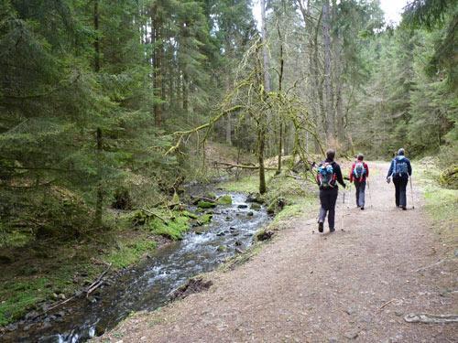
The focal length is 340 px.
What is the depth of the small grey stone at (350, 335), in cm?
412.1
